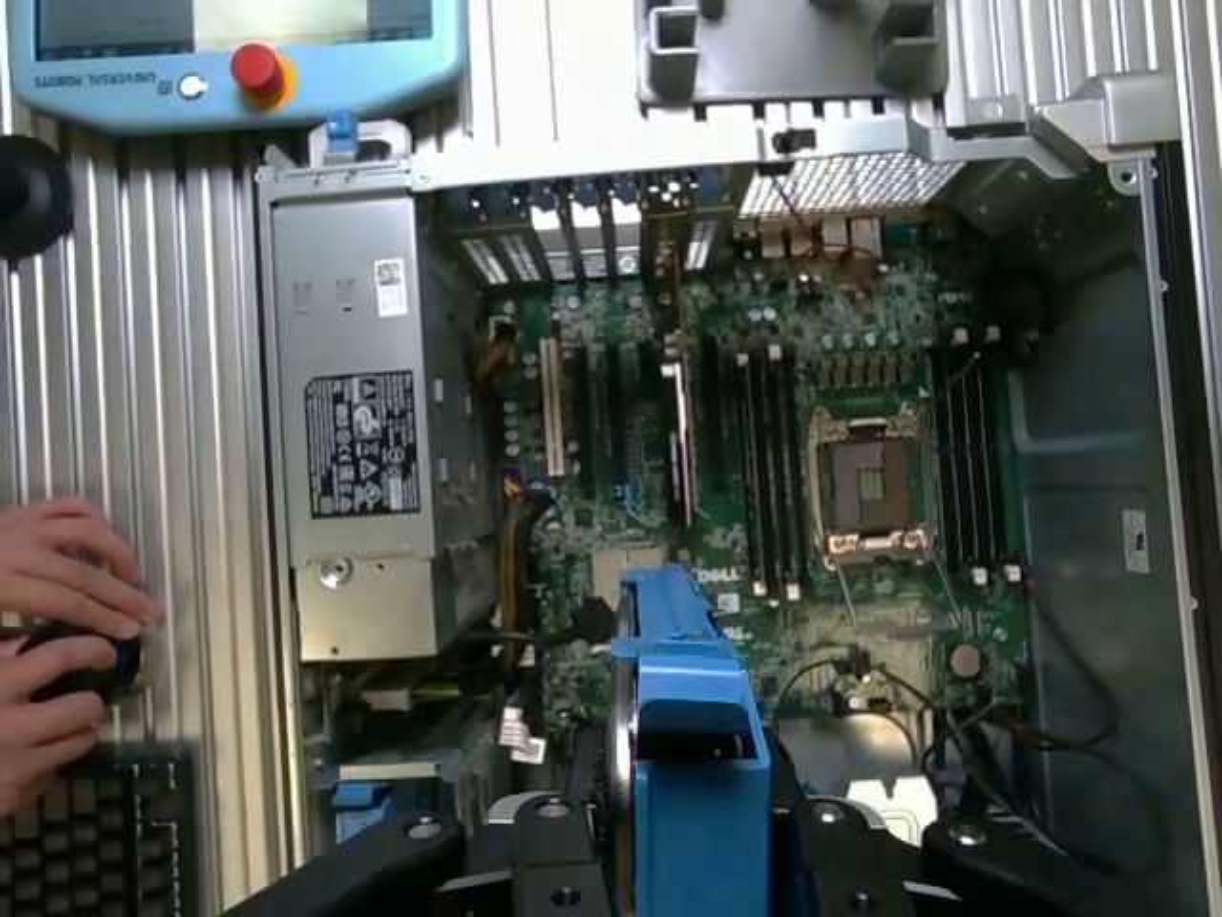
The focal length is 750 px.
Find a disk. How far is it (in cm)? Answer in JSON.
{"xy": [688, 734], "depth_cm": 10.7}
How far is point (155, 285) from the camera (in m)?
0.520
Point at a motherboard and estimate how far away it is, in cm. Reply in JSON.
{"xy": [764, 440], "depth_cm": 47.3}
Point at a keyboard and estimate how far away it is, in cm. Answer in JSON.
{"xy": [96, 841], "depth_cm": 47.3}
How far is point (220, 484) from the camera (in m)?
0.515
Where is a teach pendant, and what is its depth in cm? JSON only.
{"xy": [231, 58], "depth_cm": 45.5}
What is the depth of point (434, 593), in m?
0.340
